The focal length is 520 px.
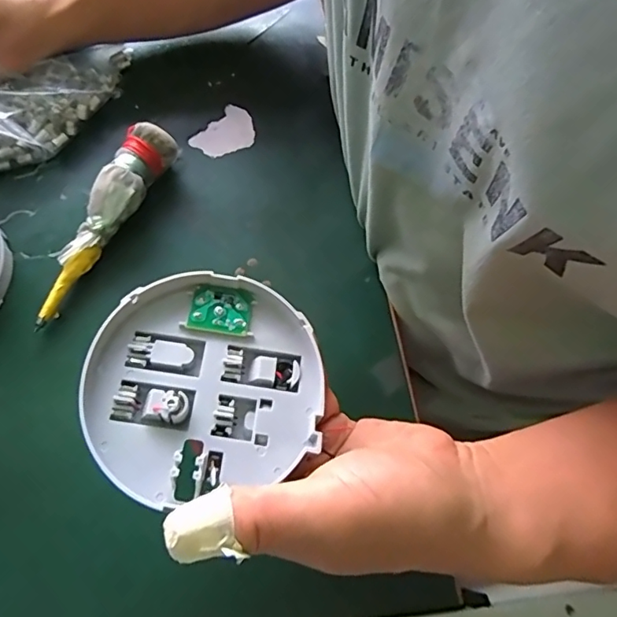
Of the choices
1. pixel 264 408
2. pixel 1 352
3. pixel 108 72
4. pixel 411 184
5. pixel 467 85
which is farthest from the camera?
pixel 108 72

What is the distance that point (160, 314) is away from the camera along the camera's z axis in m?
0.25

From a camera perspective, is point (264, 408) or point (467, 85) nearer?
point (467, 85)

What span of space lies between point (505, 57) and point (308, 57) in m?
0.28

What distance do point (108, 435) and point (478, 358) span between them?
0.720 feet

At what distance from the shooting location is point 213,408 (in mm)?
237

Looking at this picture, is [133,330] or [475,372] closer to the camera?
[133,330]

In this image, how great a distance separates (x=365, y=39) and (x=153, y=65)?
228 mm

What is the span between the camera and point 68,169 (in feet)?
1.19

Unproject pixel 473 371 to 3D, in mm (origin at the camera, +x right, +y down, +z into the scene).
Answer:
(103, 37, 346)

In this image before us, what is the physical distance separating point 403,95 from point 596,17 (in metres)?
0.10

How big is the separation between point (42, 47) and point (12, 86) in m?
0.04

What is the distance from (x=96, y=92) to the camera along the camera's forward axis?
36.7 centimetres

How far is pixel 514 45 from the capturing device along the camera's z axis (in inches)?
6.79

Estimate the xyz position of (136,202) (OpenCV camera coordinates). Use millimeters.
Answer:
(-118, -73, 335)

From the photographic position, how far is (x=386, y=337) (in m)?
0.34

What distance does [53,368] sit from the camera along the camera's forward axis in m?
0.33

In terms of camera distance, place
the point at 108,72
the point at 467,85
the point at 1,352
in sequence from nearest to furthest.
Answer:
the point at 467,85
the point at 1,352
the point at 108,72

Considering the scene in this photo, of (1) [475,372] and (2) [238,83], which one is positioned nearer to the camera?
(1) [475,372]

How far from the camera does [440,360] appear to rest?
14.46 inches

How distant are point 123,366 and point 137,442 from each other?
35 mm

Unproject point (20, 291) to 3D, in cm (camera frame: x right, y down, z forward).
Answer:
(-19.3, -1.2, 33.1)

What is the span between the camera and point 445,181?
0.26 metres
